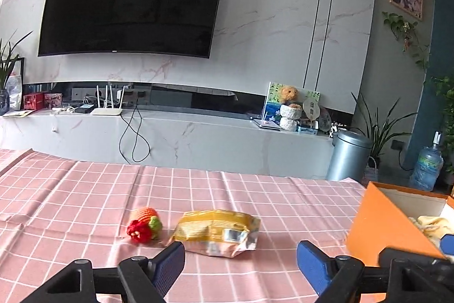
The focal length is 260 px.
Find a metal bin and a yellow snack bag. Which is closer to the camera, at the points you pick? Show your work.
Metal bin: at (347, 157), depth ~ 152.0 cm
Yellow snack bag: at (217, 231), depth ~ 32.9 cm
Comparison: 32.9 < 152.0
Closer: yellow snack bag
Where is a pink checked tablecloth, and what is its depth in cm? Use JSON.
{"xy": [64, 202], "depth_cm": 37.0}
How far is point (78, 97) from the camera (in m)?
1.460
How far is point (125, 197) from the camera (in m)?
0.423
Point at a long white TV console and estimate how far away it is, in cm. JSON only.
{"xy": [169, 135], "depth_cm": 146.7}
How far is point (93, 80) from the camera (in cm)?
144.8
